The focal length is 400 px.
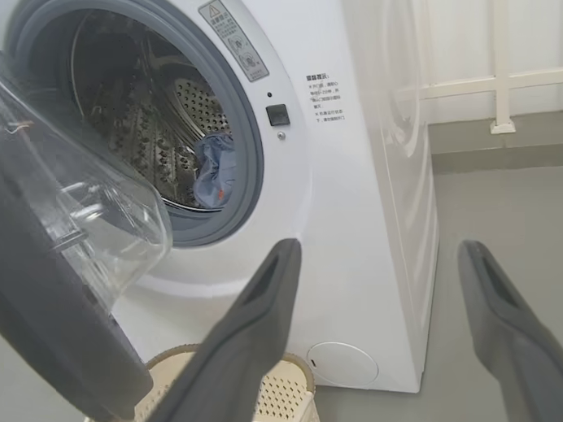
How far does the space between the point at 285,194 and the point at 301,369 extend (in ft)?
0.80

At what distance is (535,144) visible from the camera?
3.393 feet

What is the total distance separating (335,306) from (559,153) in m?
0.91

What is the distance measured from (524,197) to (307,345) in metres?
0.73

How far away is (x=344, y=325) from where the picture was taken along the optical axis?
1.773ft

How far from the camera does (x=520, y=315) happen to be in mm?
72

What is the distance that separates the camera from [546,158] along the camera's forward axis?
1.03 metres

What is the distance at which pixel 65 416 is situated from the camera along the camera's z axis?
807 mm

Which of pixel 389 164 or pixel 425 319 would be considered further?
pixel 425 319

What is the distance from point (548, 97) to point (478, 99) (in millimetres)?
225

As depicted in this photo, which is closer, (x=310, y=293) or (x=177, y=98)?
(x=310, y=293)

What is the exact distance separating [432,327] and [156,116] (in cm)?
69.6

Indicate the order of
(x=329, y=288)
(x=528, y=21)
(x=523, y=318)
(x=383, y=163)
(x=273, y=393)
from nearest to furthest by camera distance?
(x=523, y=318) < (x=383, y=163) < (x=329, y=288) < (x=273, y=393) < (x=528, y=21)

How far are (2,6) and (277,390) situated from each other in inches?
23.22

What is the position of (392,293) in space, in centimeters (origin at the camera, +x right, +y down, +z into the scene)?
(13.5, 10.2, 47.9)

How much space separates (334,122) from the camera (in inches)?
15.38

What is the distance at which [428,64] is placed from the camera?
1.25m

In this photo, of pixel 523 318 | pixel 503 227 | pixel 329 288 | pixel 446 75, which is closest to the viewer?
pixel 523 318

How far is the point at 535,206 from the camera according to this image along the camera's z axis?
2.947 ft

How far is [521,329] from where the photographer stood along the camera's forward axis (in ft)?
0.22

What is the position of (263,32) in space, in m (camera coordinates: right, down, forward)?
(-0.017, -0.168, 0.392)

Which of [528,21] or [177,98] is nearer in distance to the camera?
[177,98]

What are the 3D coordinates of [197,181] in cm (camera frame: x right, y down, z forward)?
(-13.3, -4.7, 68.7)
